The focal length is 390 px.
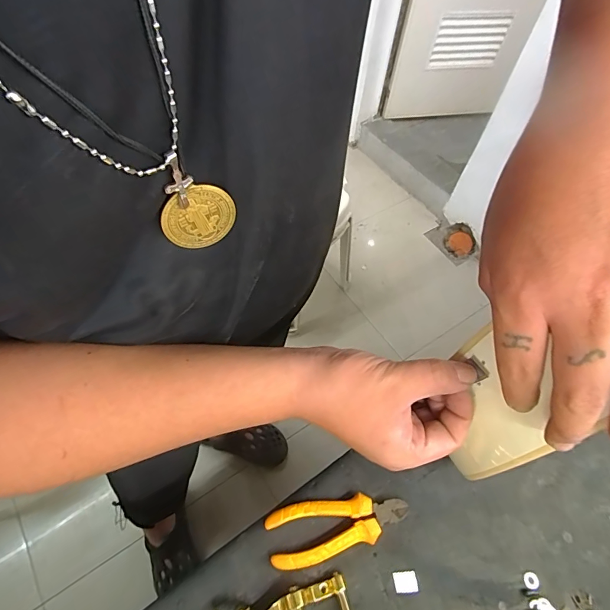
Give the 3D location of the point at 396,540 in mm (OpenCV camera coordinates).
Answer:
(103, 264, 442)

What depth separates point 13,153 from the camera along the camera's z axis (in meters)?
0.144

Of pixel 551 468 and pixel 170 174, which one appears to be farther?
pixel 551 468

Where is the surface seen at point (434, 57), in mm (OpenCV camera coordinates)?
(554, -1059, 1687)

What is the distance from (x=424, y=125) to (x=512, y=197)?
74.17 inches

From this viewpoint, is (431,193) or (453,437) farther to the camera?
(431,193)

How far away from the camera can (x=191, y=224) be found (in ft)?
0.778

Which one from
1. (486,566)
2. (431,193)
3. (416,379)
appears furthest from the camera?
(431,193)

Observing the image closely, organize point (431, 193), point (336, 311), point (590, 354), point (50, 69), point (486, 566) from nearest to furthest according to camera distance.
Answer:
point (50, 69) < point (590, 354) < point (486, 566) < point (336, 311) < point (431, 193)

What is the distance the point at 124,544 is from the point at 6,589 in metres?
0.280

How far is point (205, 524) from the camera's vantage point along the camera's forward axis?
1.070 metres

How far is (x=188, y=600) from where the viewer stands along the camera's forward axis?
1.319 feet

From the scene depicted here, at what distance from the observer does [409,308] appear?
152.1 centimetres

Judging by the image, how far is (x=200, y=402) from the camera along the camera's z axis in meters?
0.271

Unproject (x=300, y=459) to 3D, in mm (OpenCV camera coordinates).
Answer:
(-13, 465, 1189)

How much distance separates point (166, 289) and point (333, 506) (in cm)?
31.4

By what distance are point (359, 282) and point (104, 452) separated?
1344 mm

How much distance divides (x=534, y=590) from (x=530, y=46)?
4.362 ft

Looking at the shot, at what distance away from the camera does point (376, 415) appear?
271mm

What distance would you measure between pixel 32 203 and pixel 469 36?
6.546 feet

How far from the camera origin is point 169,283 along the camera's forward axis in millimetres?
257

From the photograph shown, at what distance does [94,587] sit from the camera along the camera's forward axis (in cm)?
101.7

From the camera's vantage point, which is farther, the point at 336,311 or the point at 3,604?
the point at 336,311
